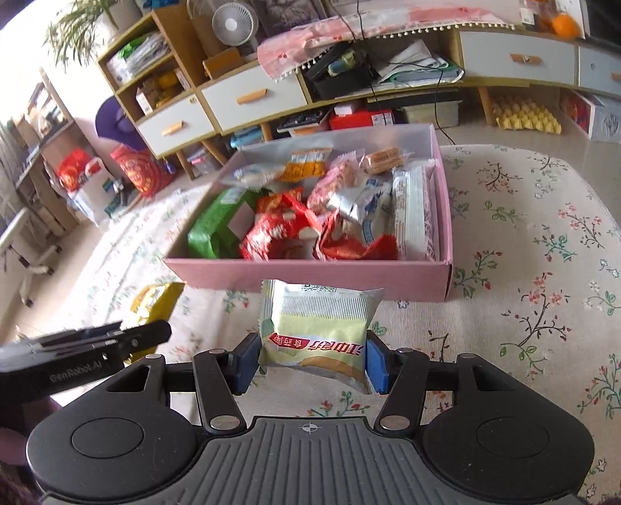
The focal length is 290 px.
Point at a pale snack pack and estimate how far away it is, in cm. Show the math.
Position in the image: (311, 328)
Endpoints: (311, 373), (323, 286)
Size in the image = √((323 - 311)² + (373 - 286)²) = 88 px
Physical size ≈ 4.2 cm
Distance from the camera = focal length · physical size / size in the image = 290 · 4.2 / 88 = 13.8 cm
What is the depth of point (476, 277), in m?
0.197
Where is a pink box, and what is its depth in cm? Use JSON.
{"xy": [417, 281], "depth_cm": 18.4}
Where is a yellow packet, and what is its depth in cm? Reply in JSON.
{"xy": [154, 304], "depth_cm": 20.3}
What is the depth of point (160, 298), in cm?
20.7
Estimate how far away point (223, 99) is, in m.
0.907
